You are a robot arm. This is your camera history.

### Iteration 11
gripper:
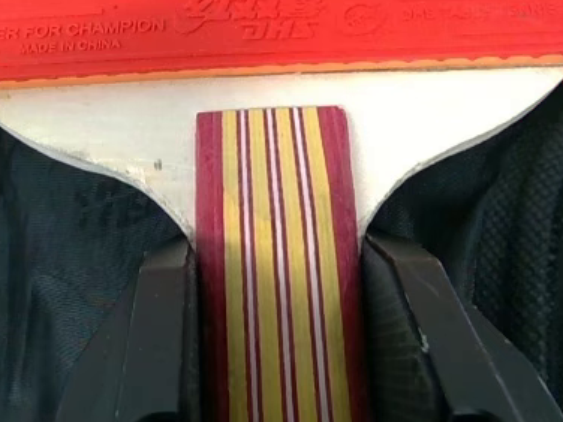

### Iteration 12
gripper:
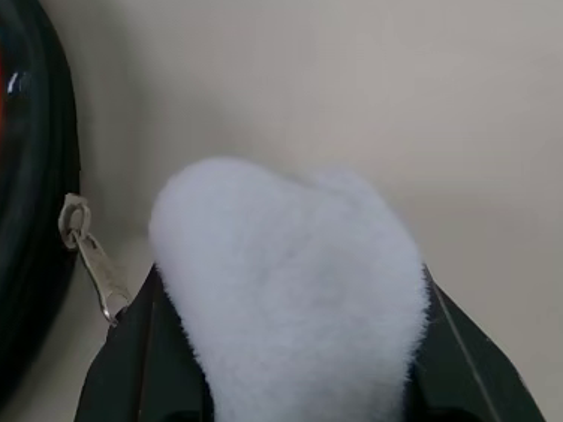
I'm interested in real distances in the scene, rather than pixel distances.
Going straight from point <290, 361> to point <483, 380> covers 2 centimeters.
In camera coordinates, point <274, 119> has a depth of 15 centimeters.
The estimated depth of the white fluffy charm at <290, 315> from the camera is 6 centimeters.
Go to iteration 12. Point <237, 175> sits 7 centimeters from the camera.
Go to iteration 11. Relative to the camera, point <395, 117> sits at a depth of 10 centimeters.
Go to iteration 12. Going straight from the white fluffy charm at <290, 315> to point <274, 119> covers 10 centimeters.
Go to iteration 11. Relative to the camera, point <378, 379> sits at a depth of 8 centimeters.
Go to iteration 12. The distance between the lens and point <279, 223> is 7 centimeters.
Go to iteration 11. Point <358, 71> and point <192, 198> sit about 4 centimeters from each other.
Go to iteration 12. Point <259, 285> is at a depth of 6 centimeters.
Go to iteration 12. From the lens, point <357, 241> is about 7 centimeters away.
